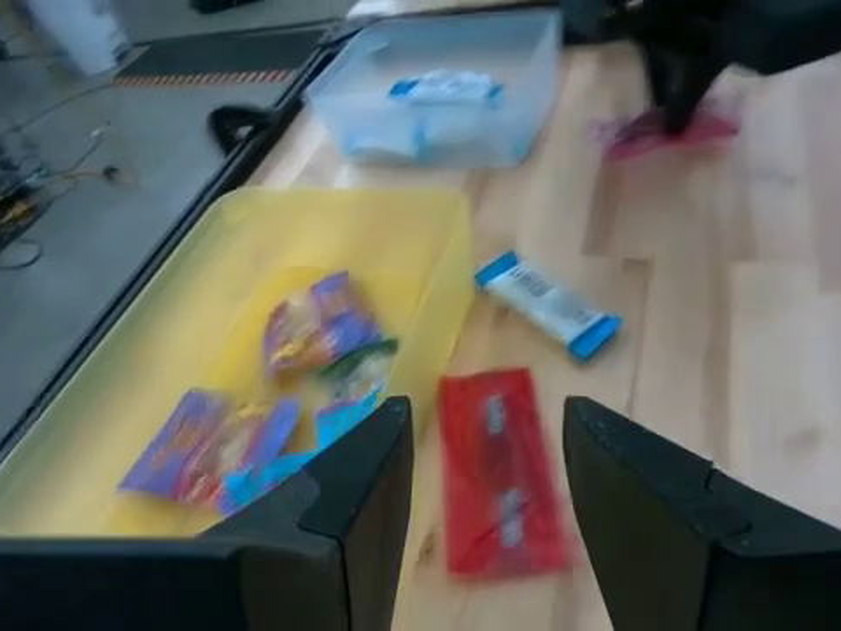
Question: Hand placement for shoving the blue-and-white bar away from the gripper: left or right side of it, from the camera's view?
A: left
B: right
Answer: A

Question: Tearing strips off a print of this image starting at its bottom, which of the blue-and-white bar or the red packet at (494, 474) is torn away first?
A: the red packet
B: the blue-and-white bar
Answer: A

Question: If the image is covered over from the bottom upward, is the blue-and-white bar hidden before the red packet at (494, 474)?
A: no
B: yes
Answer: A

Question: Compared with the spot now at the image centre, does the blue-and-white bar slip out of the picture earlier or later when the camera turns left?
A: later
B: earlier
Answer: B

